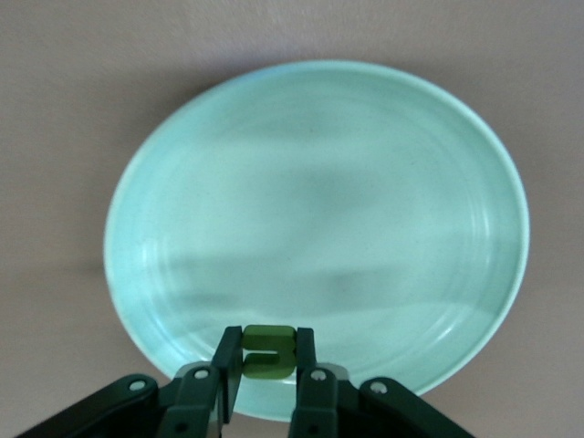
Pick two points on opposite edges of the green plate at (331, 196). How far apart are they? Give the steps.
Real span ≈ 18.5 cm
Edges: (111, 207), (527, 238)
Apparent span = √((527 - 111)² + (238 - 207)²) = 417 px
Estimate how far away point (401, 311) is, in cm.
20.1
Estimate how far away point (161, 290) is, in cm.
18.6
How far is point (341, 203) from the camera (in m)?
0.17
